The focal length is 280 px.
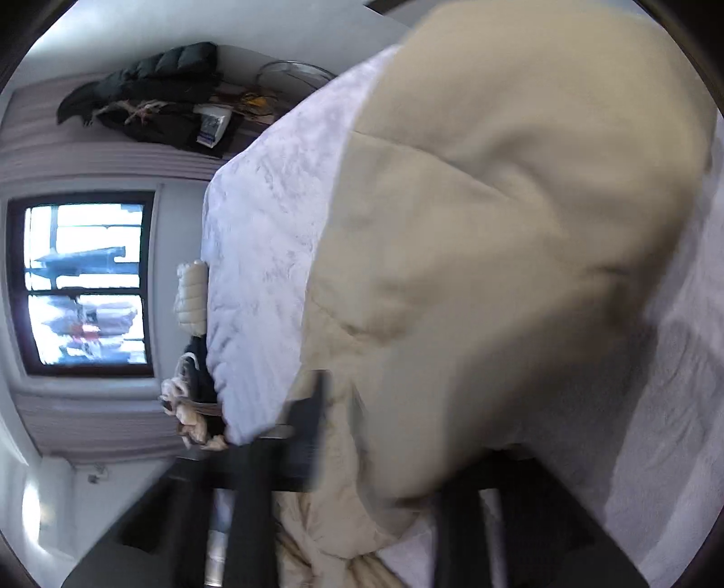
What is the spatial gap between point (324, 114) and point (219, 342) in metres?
0.705

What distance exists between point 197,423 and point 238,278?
0.603 metres

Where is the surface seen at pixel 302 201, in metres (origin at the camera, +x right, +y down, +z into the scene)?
(-0.047, -0.097, 0.239)

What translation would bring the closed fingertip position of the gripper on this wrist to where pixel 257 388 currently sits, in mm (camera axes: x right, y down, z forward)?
(-172, 104, 327)

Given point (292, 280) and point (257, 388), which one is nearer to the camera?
point (292, 280)

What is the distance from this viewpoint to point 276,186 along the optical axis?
11.34 inches

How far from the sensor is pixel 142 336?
65.28 inches

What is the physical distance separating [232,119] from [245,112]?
79mm

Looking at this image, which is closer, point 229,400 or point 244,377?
point 244,377

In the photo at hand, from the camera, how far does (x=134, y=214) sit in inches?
51.87

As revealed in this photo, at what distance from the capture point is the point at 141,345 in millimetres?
1690

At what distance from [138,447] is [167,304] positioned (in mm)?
1311

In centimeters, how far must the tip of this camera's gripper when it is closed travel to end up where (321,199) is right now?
15.3

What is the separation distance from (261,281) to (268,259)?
0.049 m

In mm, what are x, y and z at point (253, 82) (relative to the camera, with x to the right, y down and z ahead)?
(-554, -1238, 1086)

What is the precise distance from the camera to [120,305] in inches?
59.26

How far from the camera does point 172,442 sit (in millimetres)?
1779

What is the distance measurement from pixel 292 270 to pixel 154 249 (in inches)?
64.98

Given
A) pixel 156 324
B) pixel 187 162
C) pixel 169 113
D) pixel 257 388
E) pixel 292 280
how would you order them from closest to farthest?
pixel 292 280, pixel 257 388, pixel 169 113, pixel 187 162, pixel 156 324

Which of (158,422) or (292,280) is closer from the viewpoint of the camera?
(292,280)

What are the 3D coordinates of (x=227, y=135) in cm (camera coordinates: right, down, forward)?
(-68.2, -93.4, 118.4)

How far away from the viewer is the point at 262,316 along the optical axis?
39.4 centimetres

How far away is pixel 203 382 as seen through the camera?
0.849 meters

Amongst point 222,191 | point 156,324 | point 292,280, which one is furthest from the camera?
point 156,324

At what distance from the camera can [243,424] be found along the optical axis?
58.9 centimetres

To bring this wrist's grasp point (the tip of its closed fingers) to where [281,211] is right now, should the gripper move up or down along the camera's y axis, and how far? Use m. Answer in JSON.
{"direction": "up", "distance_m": 0.144}
